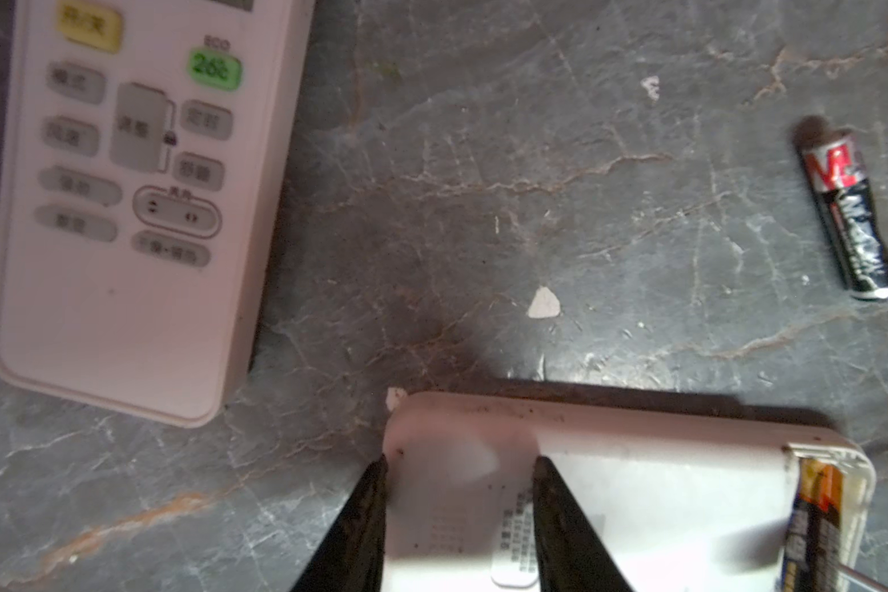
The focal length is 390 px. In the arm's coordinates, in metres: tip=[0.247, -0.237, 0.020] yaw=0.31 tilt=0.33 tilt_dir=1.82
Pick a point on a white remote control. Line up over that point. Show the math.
White remote control: pixel (165, 13)
Where the gripper would land: (456, 480)
Error right in the picture ≈ -0.059 m
Error up in the picture ≈ 0.100 m
Picture right, in the arm's axes = (cos(yaw), sin(yaw)) = (cos(0.31), sin(0.31)) = (0.952, 0.305)
Picture up, in the arm's axes = (-sin(yaw), cos(yaw)) = (-0.305, 0.952)
Move = error right × picture right + error up × picture up = -0.059 × (0.952, 0.305) + 0.100 × (-0.305, 0.952) = (-0.087, 0.077) m
Goal = tip + move = (0.247, -0.237) + (-0.087, 0.077) = (0.160, -0.160) m
Distance to move = √((-0.087)² + 0.077²) = 0.116 m
Lined up before moving (within 0.02 m)? 0.116 ≥ 0.02, so no
